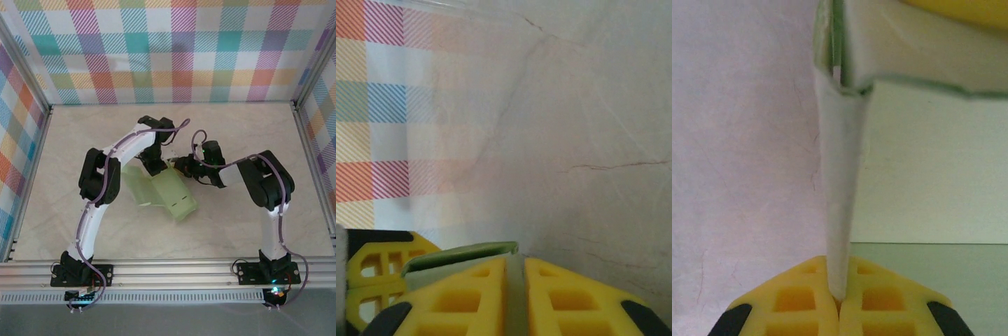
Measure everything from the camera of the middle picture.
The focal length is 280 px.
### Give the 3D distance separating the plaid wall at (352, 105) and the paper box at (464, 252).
61.6 centimetres.

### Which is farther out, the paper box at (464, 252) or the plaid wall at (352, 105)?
The plaid wall.

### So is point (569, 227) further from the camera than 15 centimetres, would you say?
No.

